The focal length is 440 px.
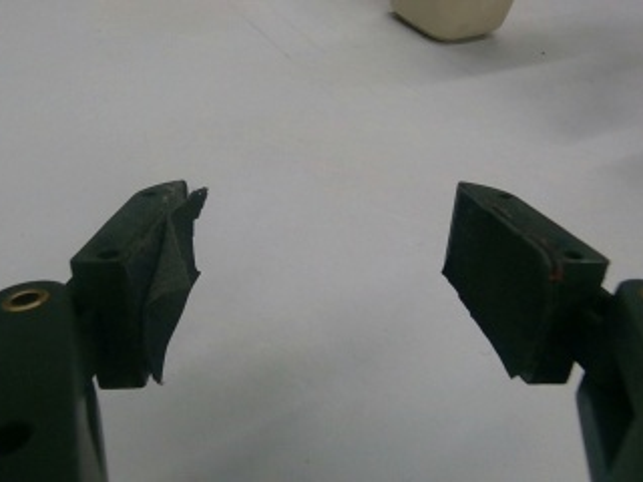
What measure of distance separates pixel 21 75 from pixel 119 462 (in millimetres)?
228

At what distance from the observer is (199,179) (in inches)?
7.87

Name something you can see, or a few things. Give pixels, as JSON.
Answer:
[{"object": "cream cup", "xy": [451, 17]}]

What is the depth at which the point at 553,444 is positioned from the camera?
143mm

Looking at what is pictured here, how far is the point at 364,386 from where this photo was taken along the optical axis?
0.145 m

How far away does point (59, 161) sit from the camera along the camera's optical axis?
193 millimetres

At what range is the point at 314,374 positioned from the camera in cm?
14.5

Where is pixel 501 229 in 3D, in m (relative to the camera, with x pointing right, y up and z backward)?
(0.037, 0.002, -0.091)

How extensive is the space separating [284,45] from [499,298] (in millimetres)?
273

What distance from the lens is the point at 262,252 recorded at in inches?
6.95

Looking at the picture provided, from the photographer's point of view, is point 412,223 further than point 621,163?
No

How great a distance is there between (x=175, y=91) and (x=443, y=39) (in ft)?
0.727

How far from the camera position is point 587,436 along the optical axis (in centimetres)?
7.5

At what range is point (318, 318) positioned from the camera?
16.0 cm

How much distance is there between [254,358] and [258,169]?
100 mm

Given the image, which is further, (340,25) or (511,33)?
(511,33)

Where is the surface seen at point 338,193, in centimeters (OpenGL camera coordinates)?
(0.8, 2.3, -20.8)

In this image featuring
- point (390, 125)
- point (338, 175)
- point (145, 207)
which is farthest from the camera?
point (390, 125)
